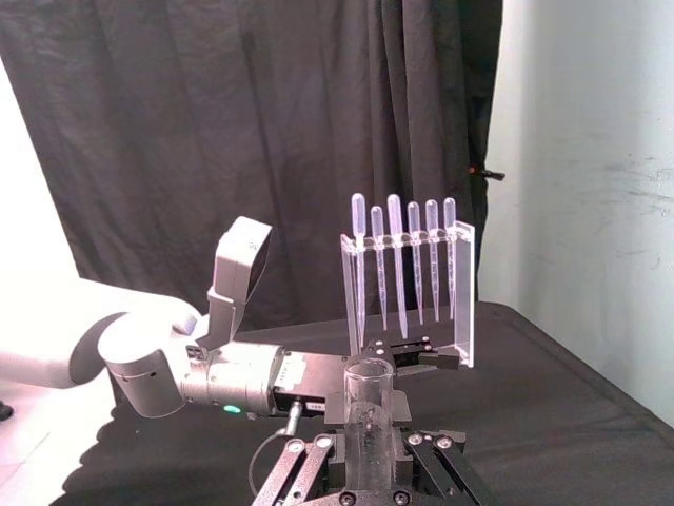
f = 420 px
The distance from the camera to point [454, 358] is 35.2 centimetres.
Point [10, 242] sits 114.1 centimetres from the camera.
Taking depth into account, point [190, 152] and point [197, 150] are 2.1 centimetres apart.
